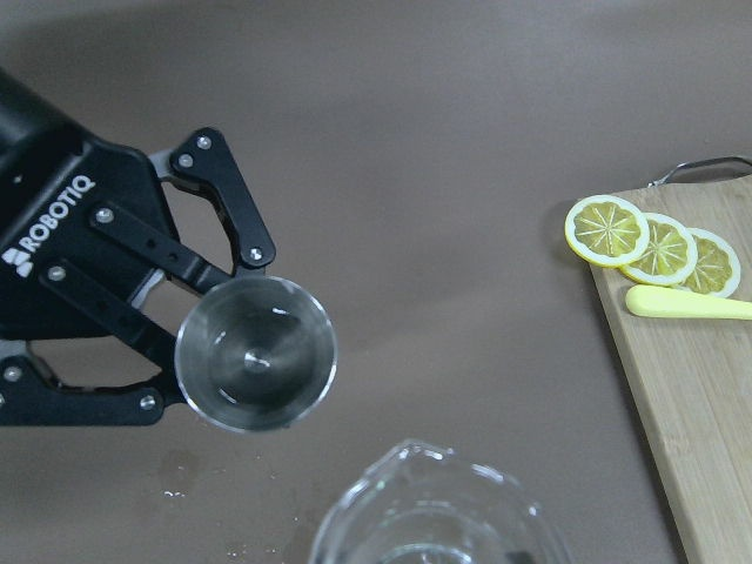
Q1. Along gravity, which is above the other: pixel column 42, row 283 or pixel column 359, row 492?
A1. Pixel column 42, row 283

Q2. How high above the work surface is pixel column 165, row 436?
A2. ~0.0 cm

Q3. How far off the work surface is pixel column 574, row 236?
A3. ~2.1 cm

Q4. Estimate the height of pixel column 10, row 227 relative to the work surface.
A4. ~21.1 cm

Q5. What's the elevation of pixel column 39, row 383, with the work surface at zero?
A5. ~19.4 cm

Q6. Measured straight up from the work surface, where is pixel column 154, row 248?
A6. ~19.8 cm

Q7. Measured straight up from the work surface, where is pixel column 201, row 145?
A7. ~19.9 cm

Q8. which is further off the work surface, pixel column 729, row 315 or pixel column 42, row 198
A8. Pixel column 42, row 198

